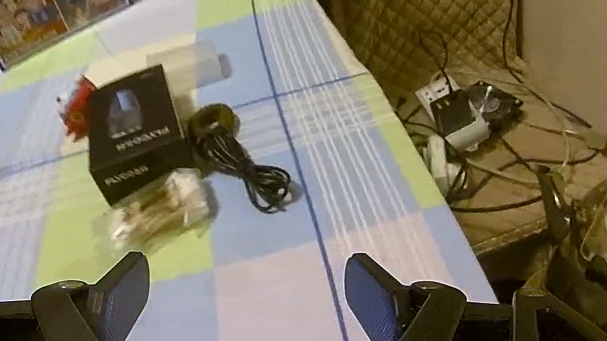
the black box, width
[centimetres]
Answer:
The estimated width of the black box is 8.0 centimeters.
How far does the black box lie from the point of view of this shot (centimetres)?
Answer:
The estimated depth of the black box from the camera is 37.8 centimeters.
